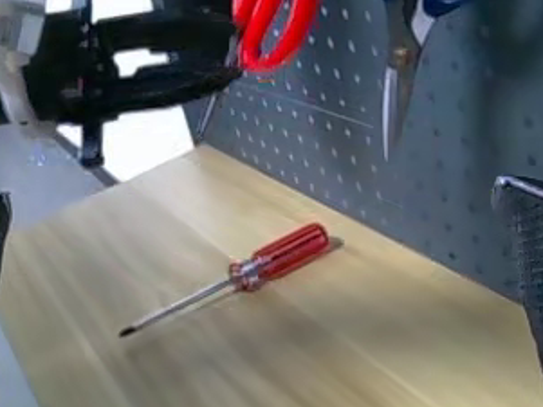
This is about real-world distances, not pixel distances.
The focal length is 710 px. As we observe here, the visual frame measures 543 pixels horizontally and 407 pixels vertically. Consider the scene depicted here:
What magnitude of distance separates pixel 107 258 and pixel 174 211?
0.287 feet

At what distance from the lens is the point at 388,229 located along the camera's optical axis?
0.573 m

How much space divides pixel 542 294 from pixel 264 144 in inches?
23.90

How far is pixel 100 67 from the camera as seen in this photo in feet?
1.168

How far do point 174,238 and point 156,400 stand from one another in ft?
0.678

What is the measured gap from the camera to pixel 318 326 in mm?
509

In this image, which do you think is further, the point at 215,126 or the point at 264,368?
the point at 215,126

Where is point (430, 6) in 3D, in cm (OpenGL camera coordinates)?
(8.0, 10.1, -36.6)

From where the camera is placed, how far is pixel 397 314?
1.643ft

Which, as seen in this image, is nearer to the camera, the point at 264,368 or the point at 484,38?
the point at 484,38

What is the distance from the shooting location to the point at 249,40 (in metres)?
0.370

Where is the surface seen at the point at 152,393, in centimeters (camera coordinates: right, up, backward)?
(-8.2, -13.1, -48.9)

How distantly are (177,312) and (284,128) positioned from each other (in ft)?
0.628

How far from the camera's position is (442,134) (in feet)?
1.510

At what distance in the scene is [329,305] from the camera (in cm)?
52.6

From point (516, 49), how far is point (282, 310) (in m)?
0.254

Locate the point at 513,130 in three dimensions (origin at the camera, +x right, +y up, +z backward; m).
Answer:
(0.132, 0.041, -0.406)

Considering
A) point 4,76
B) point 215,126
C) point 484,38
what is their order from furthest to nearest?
point 215,126, point 484,38, point 4,76

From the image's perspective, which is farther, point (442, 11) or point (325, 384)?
point (325, 384)

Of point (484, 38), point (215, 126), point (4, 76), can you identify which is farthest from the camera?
point (215, 126)

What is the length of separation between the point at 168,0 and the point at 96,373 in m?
0.277

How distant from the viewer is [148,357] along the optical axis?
1.716ft

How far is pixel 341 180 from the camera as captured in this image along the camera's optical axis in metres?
0.598
